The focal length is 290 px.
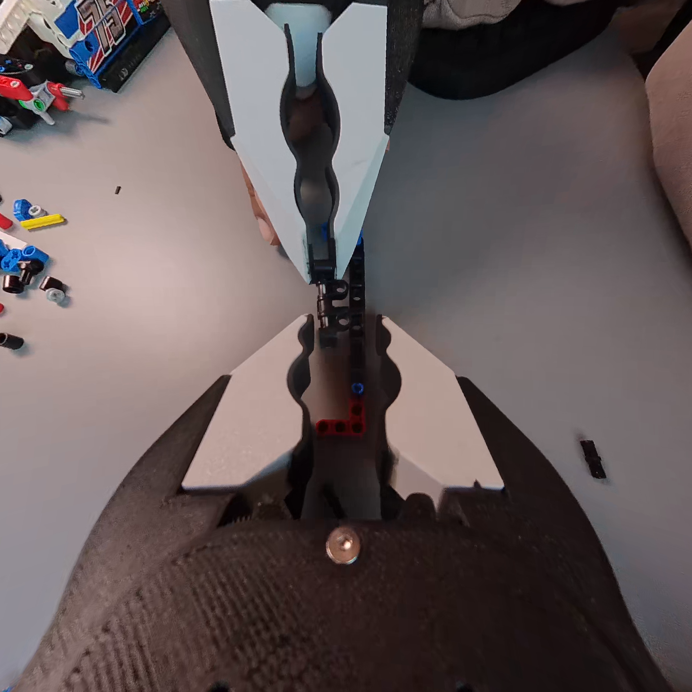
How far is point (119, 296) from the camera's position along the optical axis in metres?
0.168

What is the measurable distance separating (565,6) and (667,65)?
0.081 metres

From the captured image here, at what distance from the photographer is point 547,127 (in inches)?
7.81

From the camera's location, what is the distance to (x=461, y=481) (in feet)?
0.211

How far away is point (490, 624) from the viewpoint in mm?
42

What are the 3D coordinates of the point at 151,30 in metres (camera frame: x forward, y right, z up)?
(0.231, -0.155, 0.250)

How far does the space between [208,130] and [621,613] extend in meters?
0.289

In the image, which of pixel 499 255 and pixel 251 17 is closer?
pixel 251 17

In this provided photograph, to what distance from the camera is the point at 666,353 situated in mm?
150

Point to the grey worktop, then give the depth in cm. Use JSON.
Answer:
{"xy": [524, 262], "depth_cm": 16.8}

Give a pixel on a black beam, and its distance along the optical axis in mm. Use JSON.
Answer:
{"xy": [357, 329], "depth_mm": 148}

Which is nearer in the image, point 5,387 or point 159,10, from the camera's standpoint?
point 5,387

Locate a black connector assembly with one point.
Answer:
(333,307)

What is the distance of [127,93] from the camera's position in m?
0.219

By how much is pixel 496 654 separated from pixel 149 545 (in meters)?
0.058

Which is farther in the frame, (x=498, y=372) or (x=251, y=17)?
(x=498, y=372)

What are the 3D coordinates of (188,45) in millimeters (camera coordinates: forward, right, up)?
(104, -56, 107)

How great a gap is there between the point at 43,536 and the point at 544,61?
0.412 meters

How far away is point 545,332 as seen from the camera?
0.155 metres

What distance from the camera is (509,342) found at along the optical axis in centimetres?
15.4
